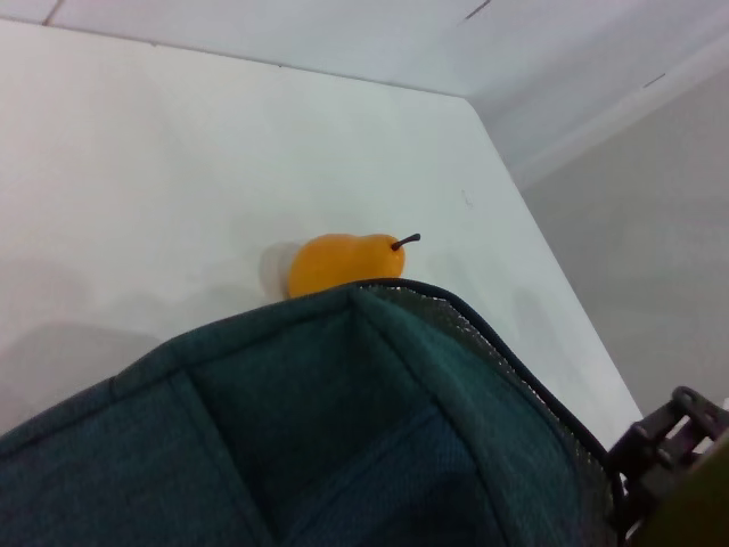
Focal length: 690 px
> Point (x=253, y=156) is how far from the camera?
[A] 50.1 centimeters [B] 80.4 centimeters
[A]
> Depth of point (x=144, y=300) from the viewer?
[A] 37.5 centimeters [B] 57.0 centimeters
[A]
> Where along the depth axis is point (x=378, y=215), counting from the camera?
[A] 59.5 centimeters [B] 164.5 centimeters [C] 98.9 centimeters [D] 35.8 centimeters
[A]
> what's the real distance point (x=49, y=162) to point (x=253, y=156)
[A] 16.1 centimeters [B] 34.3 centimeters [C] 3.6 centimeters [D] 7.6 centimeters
[A]
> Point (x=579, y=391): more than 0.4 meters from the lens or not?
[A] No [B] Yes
[B]
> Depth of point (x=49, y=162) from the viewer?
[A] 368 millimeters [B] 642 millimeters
[A]
